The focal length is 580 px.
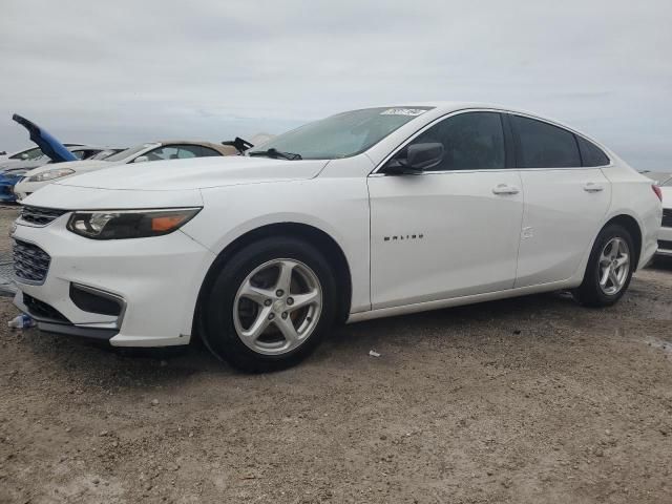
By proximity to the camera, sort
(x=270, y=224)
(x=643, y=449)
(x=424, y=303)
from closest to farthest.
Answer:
(x=643, y=449)
(x=270, y=224)
(x=424, y=303)

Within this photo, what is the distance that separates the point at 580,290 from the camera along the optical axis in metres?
4.76

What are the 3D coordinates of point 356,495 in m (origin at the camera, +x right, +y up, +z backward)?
(0.08, -0.89, -2.11)

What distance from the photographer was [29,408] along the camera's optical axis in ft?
8.66

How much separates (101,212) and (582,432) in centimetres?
248

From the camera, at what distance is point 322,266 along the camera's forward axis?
315 cm

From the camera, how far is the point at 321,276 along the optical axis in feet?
10.3

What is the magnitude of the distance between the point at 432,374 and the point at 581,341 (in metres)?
1.33

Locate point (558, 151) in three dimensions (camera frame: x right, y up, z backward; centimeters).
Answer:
(172, 78, -445)

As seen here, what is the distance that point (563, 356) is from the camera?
364 centimetres

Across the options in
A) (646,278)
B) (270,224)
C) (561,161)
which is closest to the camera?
(270,224)

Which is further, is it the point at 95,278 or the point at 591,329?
the point at 591,329

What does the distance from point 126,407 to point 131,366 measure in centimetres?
46

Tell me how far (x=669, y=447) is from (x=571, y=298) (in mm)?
2725

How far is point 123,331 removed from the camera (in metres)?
2.70

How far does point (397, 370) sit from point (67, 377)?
69.7 inches

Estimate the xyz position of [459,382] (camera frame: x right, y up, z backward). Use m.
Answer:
(0.68, -0.72, -3.16)

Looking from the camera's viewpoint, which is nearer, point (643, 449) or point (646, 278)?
point (643, 449)

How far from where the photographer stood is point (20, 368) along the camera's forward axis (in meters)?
3.08

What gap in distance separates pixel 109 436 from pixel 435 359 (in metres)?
1.89

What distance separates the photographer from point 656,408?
9.64 feet

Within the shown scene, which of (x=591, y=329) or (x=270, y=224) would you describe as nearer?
(x=270, y=224)

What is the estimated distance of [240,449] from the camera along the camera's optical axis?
7.80ft
